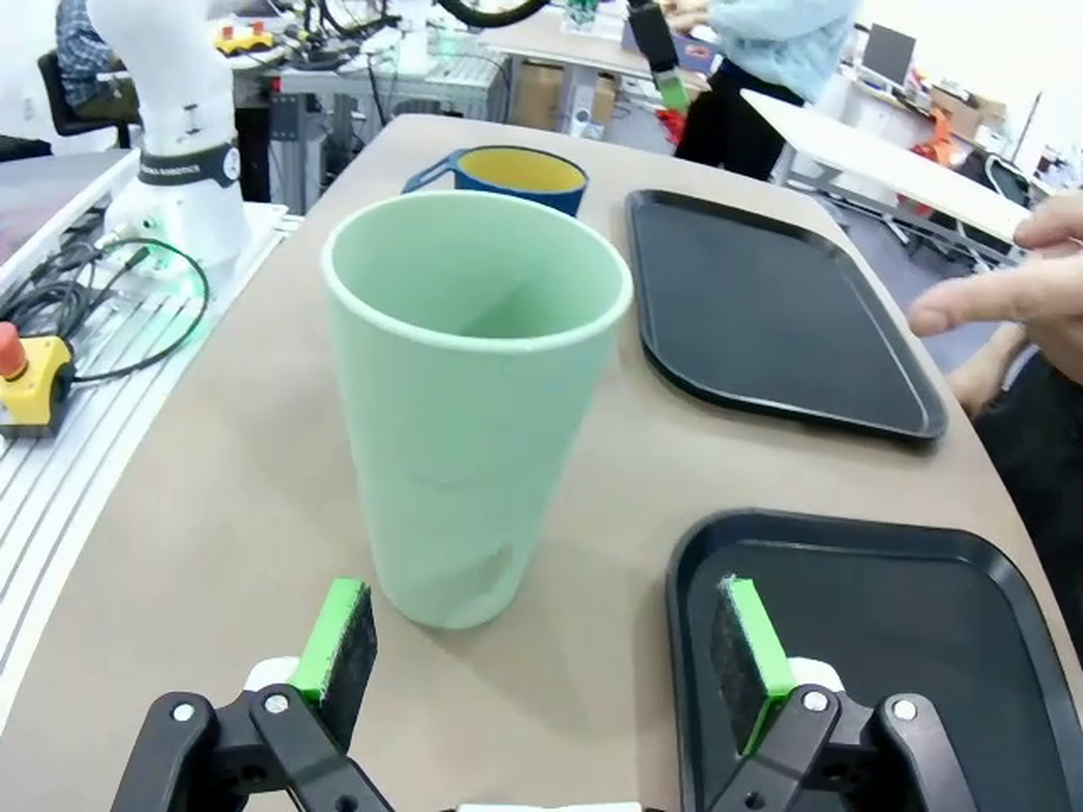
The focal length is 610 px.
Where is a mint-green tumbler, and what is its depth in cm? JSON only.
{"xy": [476, 423], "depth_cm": 15.7}
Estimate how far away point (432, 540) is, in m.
0.20
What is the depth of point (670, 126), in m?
4.01
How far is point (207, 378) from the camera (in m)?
0.34
